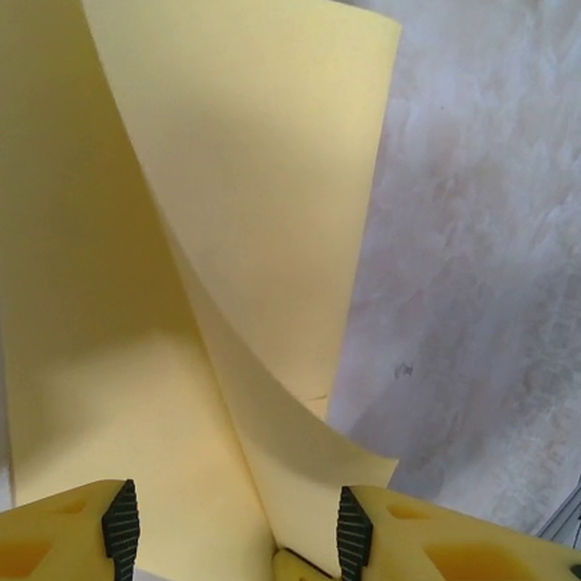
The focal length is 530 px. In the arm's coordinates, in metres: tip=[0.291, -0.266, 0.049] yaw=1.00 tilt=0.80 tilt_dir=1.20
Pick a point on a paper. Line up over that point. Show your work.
Paper: pixel (236, 83)
Spot straight below the gripper: (127, 436)
Error right in the picture: about 0.031 m
Error up in the picture: about 0.074 m
Picture right, in the arm's axes = (cos(yaw), sin(yaw)) = (cos(1.00), sin(1.00)) = (0.540, 0.841)
Picture up, in the arm's axes = (-sin(yaw), cos(yaw)) = (-0.841, 0.540)
Move = error right * picture right + error up * picture up = 0.031 * (0.540, 0.841) + 0.074 * (-0.841, 0.540) = (-0.045, 0.066) m
Target = tip + move = (0.291, -0.266) + (-0.045, 0.066) = (0.246, -0.200) m
Length of the move = sqrt((-0.045)^2 + 0.066^2) = 0.080 m
Lined up before moving (within 0.02 m)? 0.080 >= 0.02, so no
